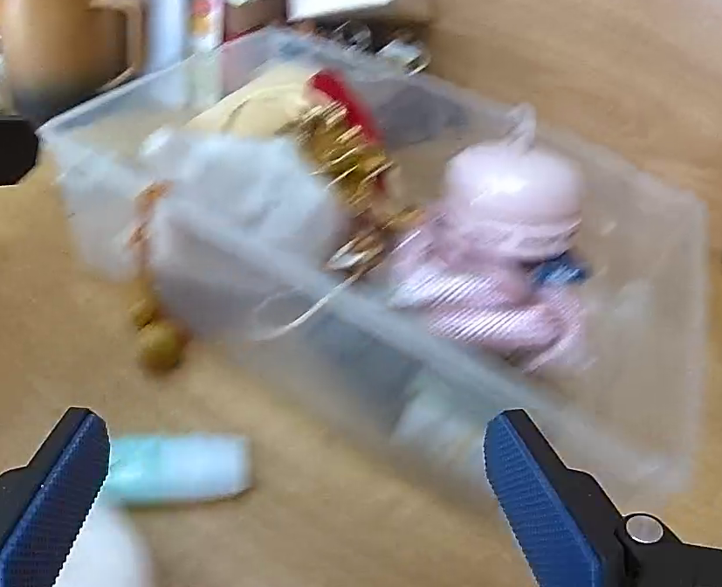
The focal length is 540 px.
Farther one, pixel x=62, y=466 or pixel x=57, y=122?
Pixel x=57, y=122.
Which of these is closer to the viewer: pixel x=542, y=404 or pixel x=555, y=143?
Pixel x=542, y=404.
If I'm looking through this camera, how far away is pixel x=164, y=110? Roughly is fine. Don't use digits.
Twenty-four centimetres.
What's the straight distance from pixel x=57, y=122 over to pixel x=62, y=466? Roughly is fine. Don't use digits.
Seventeen centimetres.
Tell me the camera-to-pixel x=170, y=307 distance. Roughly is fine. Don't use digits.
Twenty-one centimetres.
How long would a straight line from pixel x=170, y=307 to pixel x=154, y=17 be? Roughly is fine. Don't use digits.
Twenty-two centimetres.
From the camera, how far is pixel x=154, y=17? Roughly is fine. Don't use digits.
Thirty-one centimetres.
